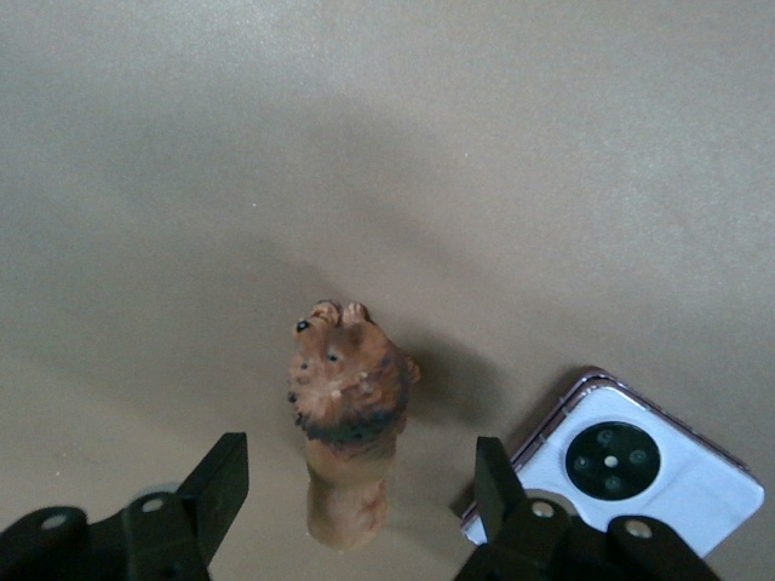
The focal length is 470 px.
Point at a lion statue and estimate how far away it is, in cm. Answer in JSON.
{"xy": [349, 413], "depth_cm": 11.3}
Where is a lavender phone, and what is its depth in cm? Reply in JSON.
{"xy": [630, 478], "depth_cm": 16.3}
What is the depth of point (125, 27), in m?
0.172
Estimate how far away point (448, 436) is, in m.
0.189
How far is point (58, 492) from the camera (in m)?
0.233
